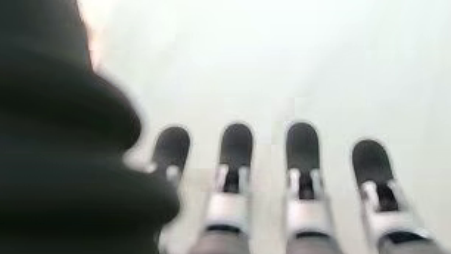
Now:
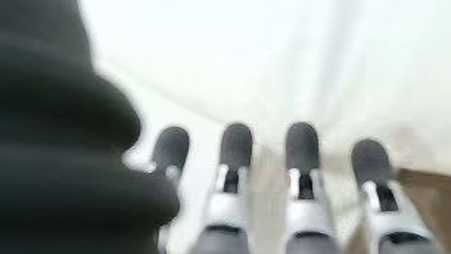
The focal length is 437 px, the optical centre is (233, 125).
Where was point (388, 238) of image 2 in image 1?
on the gripper
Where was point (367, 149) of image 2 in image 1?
on the gripper
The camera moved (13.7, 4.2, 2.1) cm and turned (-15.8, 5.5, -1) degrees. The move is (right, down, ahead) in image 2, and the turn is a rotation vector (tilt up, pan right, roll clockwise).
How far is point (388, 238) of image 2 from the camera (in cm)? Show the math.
Same point in image 1: it moves with the camera, so can't triangulate
Depth ≈ 11.6 cm
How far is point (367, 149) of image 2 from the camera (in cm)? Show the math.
Same point in image 1: it moves with the camera, so can't triangulate
Depth ≈ 16.2 cm
